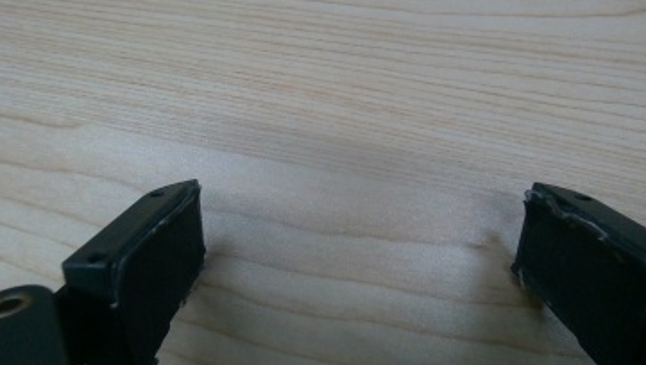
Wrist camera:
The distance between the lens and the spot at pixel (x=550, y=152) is 11.8 centimeters.
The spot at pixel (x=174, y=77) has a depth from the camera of 13.1 centimeters.
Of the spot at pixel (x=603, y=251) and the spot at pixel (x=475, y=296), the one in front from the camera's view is the spot at pixel (x=603, y=251).
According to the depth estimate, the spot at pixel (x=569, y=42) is 13.9 centimeters from the camera.
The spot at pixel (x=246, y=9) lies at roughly 14.6 centimeters from the camera.
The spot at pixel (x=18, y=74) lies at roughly 13.1 centimeters from the camera.
